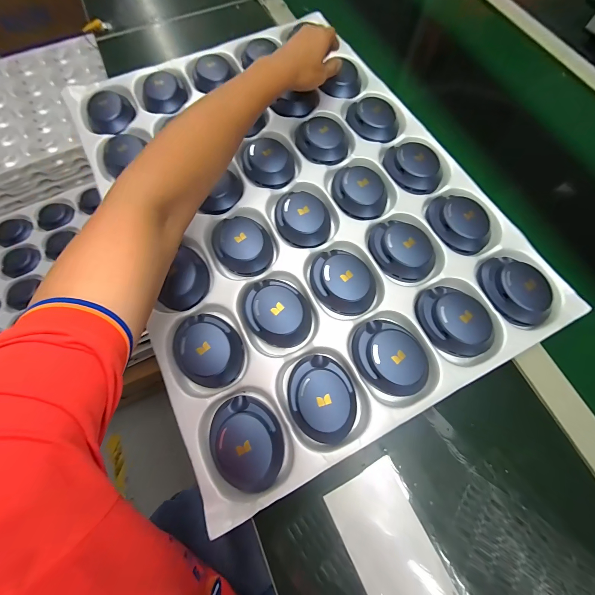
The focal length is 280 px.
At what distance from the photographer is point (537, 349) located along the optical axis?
336mm

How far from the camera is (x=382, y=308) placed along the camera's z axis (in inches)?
13.65

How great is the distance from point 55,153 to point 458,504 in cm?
116.8

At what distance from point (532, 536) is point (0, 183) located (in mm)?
1314

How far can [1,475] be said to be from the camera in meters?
0.13

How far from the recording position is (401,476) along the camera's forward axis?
0.30 m

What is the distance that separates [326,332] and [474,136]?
2.817 ft

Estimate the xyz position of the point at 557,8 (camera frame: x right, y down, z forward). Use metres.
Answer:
(0.749, -0.832, 0.794)

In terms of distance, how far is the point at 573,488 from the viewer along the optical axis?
0.29 meters

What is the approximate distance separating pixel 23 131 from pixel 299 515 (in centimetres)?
122.2

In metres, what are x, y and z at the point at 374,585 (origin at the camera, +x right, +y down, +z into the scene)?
(0.076, 0.283, 0.271)

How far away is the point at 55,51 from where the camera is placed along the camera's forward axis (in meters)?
0.93

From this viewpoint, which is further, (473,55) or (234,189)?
(473,55)

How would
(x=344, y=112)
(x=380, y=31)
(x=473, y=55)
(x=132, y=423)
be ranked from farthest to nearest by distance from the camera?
(x=132, y=423), (x=380, y=31), (x=473, y=55), (x=344, y=112)

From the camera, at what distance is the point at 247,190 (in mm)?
405

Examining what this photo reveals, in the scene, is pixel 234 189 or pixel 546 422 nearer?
pixel 546 422

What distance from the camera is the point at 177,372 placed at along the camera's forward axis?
13.01 inches

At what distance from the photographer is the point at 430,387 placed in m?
0.32

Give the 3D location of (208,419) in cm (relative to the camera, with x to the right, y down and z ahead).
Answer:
(-10.0, 13.7, 30.8)

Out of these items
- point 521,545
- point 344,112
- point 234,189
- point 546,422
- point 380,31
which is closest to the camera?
point 521,545

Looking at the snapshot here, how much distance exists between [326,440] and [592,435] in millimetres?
297

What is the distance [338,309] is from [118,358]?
239 millimetres

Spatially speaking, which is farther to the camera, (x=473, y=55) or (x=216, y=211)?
(x=473, y=55)
